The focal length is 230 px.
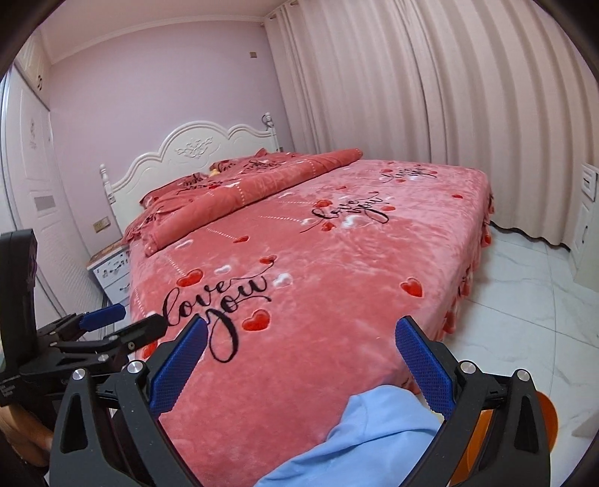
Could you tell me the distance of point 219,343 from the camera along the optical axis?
1.182ft

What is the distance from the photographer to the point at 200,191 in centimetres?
129.7

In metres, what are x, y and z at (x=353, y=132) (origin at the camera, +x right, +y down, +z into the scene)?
(0.512, -1.128, 1.895)

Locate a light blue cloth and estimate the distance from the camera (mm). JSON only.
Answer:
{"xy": [374, 430], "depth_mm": 191}

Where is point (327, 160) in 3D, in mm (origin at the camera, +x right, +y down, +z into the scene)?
(192, -626, 1463)

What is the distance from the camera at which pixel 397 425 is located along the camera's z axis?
189 mm

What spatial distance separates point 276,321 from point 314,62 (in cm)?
241.7

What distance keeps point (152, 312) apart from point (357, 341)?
48.4 cm

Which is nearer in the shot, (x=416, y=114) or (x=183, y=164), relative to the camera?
(x=416, y=114)

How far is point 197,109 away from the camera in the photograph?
5.825 ft

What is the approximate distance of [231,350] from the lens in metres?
0.34

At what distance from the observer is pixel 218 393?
26.8 cm

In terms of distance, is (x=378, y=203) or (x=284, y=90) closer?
(x=378, y=203)

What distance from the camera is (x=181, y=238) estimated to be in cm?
95.6

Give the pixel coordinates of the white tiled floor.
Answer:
[524,284]

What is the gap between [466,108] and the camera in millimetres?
1041

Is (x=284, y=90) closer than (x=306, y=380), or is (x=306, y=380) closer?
(x=306, y=380)

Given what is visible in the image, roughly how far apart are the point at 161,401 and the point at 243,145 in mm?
2536

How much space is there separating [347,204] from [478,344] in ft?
2.63
